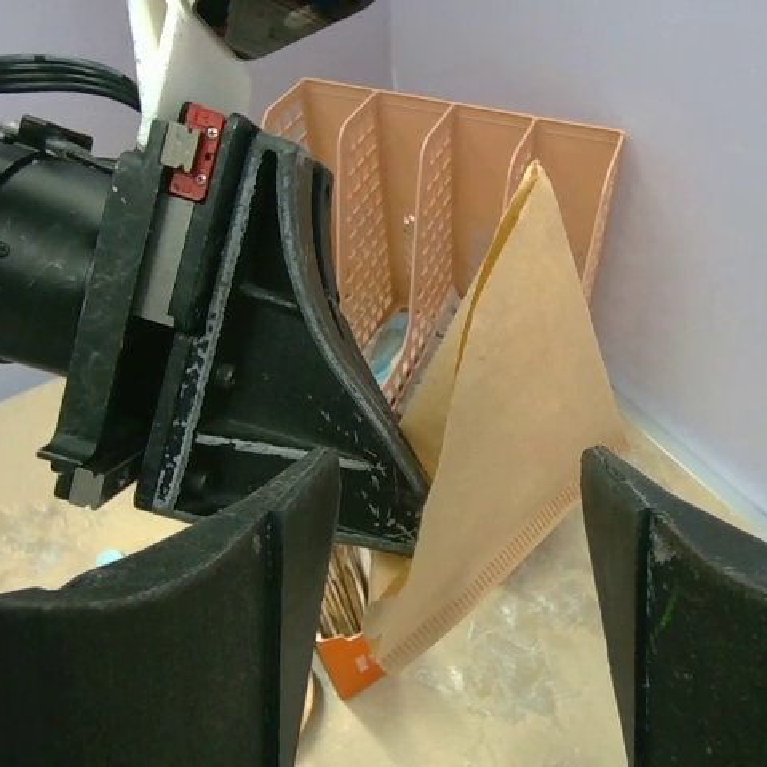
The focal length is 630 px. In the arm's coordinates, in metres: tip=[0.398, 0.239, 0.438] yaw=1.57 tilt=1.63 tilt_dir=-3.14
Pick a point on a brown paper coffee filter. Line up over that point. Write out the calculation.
Brown paper coffee filter: at (508, 406)
Spot straight below the gripper: (459, 513)
Error right in the picture ≈ 0.013 m
Error up in the picture ≈ 0.019 m
Picture right, in the arm's axes = (cos(yaw), sin(yaw)) = (cos(1.57), sin(1.57)) = (0.001, 1.000)
Picture up, in the arm's axes = (-sin(yaw), cos(yaw)) = (-1.000, 0.001)
Move = error right × picture right + error up × picture up = 0.013 × (0.001, 1.000) + 0.019 × (-1.000, 0.001) = (-0.019, 0.013) m
Target = tip + move = (0.398, 0.239) + (-0.019, 0.013) = (0.379, 0.252) m
Distance to move = √((-0.019)² + 0.013²) = 0.023 m
Lined up before the move (within 0.02 m)? 0.023 ≥ 0.02, so no
